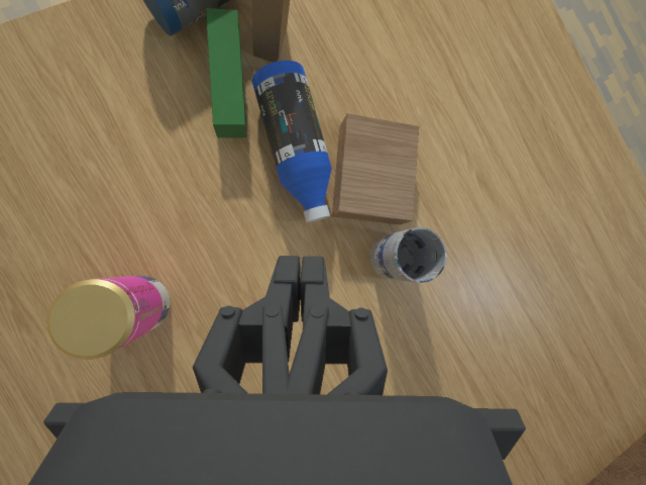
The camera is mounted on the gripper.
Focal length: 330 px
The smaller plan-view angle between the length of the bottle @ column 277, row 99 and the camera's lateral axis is 74 degrees.
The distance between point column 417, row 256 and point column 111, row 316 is 34.5 cm.
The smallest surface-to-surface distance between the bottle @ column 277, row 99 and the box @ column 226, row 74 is 1.1 cm.
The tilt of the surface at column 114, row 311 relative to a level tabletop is 0 degrees.
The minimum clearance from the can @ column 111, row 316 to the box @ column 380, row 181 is 22.2 cm.
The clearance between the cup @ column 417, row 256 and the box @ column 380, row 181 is 1.5 cm.
